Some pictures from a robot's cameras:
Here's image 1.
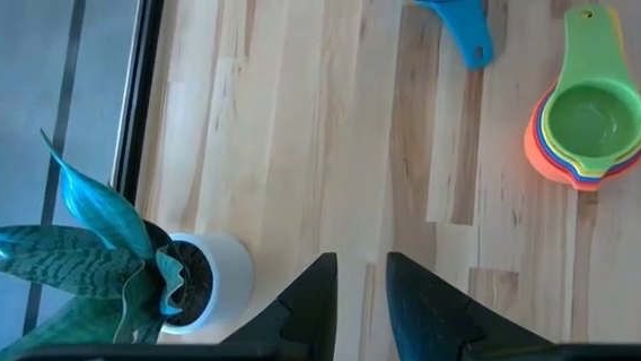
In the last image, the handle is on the right.
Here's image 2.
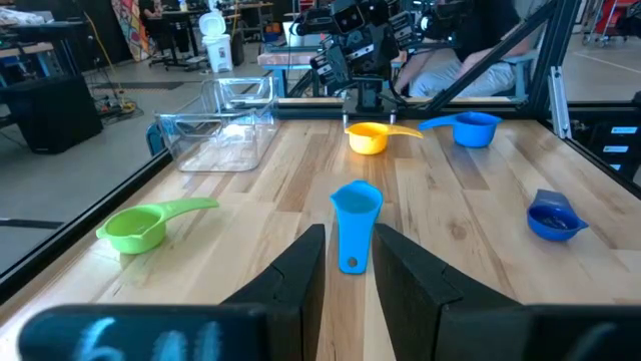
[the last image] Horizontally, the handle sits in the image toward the left.
